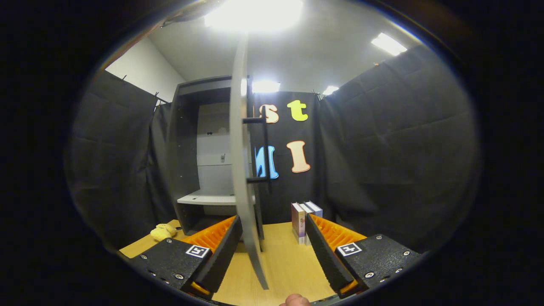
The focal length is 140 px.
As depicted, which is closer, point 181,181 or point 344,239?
point 344,239

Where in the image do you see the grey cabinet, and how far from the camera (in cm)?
(187,161), 53.6 cm

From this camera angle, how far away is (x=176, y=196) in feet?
1.40

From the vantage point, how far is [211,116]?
64.0 centimetres

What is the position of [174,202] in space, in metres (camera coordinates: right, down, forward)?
(-0.392, 0.194, 0.406)

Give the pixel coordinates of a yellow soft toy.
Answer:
[162, 231]

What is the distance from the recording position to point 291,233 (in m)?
0.66

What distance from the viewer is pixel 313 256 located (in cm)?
42.1

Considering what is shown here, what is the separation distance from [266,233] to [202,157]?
567mm

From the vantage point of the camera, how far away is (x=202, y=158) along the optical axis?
24.55 inches

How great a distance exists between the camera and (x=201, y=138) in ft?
2.06

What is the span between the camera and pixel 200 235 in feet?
0.29

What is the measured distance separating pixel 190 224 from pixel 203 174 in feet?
0.95

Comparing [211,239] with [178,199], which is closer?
[211,239]

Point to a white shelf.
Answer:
(206, 197)

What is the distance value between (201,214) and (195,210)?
0.191 feet

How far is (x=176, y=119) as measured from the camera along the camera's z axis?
0.46m

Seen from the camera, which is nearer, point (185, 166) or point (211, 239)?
point (211, 239)

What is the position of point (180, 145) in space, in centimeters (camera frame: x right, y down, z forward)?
(-40.9, -6.6, 49.8)

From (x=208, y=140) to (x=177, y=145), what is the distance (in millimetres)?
185

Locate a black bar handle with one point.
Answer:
(265, 148)
